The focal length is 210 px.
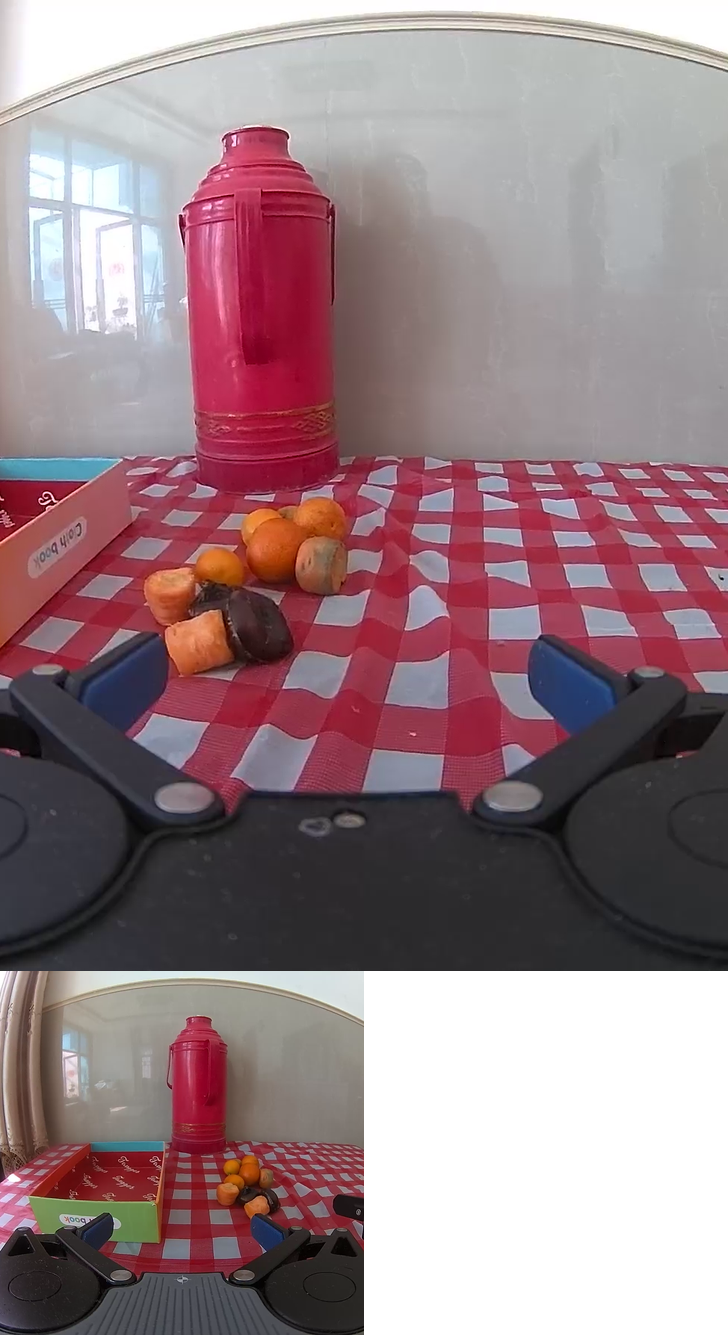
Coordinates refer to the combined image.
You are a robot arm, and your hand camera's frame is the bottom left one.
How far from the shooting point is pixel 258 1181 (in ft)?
1.18

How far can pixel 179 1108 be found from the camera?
52.4 centimetres

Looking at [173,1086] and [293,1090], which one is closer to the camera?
[173,1086]

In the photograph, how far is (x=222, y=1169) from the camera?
44.3 centimetres

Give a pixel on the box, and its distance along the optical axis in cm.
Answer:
[138, 1222], 21.5 cm

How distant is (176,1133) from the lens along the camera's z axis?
551 mm

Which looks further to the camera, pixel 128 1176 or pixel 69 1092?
pixel 69 1092

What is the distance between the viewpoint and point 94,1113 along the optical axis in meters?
0.66

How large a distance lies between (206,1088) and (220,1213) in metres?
0.31

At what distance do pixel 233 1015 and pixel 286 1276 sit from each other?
0.72 meters

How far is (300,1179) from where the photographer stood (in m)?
0.38

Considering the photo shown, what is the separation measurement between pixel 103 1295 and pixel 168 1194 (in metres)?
0.30

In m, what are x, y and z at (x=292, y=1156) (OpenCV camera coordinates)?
(0.292, 0.006, 0.503)

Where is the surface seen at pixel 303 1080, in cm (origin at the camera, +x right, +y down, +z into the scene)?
(42.3, -26.0, 61.0)

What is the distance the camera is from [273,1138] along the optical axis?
2.211ft

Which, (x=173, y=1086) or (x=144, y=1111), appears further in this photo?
(x=144, y=1111)

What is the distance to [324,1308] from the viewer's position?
35mm

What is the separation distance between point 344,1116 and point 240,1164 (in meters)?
0.59
